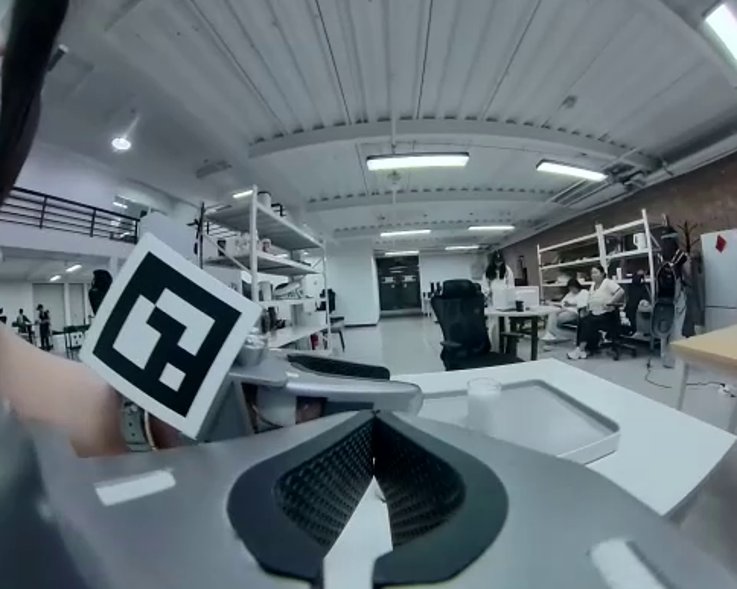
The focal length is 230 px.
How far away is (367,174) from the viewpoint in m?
2.218

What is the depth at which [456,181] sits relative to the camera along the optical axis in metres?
2.395

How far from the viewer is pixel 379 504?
13.9 centimetres

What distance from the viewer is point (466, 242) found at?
3179mm

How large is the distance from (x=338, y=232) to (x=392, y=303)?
132.9 centimetres

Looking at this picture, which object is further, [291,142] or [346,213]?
[346,213]

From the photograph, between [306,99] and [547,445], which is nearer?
[547,445]

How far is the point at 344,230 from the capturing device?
11.146 feet

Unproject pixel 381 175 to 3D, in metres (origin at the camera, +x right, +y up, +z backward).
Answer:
(0.126, 1.238, -2.259)

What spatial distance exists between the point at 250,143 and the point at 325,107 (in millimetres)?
673

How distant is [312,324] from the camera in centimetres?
227.2

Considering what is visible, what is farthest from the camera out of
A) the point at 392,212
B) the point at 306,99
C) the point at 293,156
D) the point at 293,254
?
the point at 392,212

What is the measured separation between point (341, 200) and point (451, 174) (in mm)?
1321

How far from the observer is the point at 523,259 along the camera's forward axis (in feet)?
10.408

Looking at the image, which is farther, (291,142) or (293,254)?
(293,254)

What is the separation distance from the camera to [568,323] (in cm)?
194.9

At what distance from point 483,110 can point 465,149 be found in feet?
1.711

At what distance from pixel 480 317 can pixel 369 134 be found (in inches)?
55.68

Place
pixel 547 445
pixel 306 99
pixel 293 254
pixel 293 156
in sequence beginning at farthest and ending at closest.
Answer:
pixel 293 254 > pixel 293 156 > pixel 306 99 > pixel 547 445

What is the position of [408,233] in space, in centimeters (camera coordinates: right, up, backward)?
(56.3, 86.4, -316.4)

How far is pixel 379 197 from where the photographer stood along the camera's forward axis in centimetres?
270.2

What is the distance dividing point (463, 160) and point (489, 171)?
2.733 feet

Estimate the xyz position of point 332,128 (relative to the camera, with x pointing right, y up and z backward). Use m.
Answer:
(-0.266, 1.194, -1.464)
